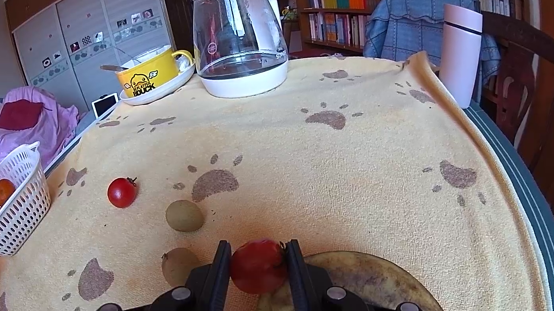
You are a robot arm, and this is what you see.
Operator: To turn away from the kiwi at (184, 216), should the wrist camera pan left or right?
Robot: right
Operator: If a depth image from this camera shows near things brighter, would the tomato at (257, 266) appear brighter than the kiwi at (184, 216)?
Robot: yes
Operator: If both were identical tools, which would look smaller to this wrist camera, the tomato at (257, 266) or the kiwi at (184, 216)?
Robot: the kiwi
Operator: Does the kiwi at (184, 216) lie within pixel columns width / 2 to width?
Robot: no
